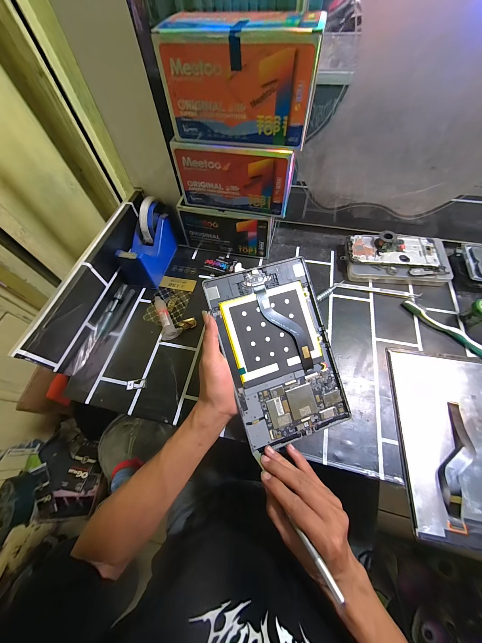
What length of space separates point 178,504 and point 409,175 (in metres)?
0.752

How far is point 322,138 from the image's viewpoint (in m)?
0.359

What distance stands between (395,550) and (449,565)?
6.98 inches

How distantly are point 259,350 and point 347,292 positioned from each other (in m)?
0.224

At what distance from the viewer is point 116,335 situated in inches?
15.48

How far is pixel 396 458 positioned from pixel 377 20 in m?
0.525

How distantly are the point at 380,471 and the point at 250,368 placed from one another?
212 mm

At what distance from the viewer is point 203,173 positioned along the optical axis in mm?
347

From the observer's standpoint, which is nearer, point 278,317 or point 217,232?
point 278,317

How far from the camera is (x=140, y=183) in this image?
434 mm

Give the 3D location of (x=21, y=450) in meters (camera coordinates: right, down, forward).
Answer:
(-0.832, 0.487, 0.855)

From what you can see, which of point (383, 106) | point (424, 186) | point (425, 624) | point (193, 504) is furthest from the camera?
point (425, 624)

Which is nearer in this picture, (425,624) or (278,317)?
(278,317)

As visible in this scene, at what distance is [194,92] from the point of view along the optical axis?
269 millimetres

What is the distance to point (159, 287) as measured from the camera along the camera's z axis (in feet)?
1.444

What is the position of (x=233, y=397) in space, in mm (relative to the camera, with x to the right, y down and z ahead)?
(-10, 96, 287)

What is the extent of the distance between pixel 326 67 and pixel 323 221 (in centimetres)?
26.3

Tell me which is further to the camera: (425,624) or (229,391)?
(425,624)

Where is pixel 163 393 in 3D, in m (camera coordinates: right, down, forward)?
(-0.119, 0.110, 0.346)

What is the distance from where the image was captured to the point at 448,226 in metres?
0.461

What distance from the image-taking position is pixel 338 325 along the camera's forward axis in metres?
0.388

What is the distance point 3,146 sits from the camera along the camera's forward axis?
1.788ft

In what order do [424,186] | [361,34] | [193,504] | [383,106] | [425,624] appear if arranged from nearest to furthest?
1. [361,34]
2. [383,106]
3. [424,186]
4. [193,504]
5. [425,624]
